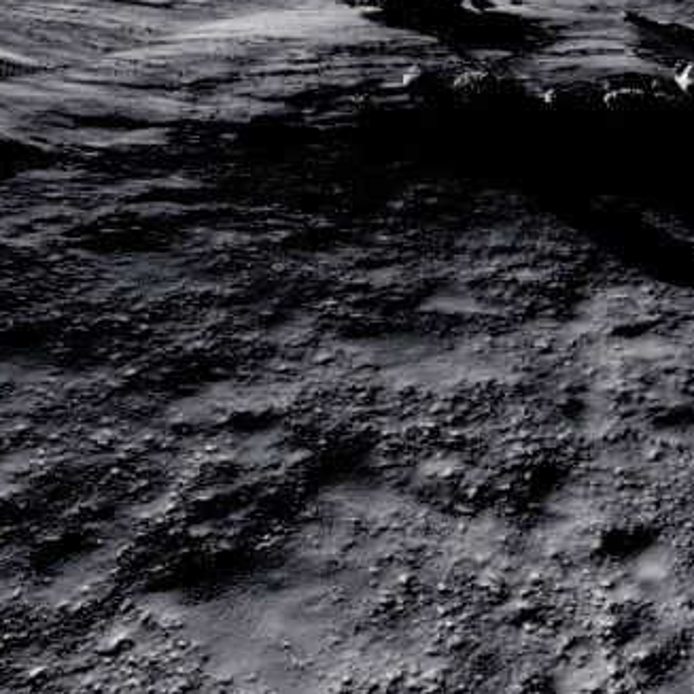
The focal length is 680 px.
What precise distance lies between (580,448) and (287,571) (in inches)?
145

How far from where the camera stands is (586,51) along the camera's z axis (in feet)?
64.3

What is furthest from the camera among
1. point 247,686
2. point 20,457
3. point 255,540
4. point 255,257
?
point 255,257

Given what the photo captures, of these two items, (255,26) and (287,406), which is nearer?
(287,406)

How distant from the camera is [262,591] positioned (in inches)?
243

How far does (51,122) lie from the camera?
14.1 metres

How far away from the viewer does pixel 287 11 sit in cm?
2412

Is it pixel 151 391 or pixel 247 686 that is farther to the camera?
pixel 151 391

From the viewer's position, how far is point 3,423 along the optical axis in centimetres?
733

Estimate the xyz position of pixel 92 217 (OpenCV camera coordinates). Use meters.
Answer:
(-4.05, -2.14, 10.97)

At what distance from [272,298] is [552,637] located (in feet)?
18.8

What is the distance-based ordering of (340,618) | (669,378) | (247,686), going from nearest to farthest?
(247,686), (340,618), (669,378)

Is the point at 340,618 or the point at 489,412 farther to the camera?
the point at 489,412

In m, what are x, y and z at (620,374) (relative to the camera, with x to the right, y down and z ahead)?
(3.73, 0.33, 9.11)

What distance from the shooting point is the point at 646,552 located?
6764 mm

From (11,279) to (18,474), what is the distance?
136 inches

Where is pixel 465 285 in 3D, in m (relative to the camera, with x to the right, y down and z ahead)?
(1.93, -1.04, 10.76)

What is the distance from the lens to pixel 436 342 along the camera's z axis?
30.9 ft

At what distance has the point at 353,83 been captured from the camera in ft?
56.3

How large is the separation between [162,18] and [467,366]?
1929 centimetres

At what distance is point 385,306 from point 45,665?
6.08 metres

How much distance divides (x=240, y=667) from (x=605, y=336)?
6798 mm

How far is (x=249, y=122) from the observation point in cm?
1530
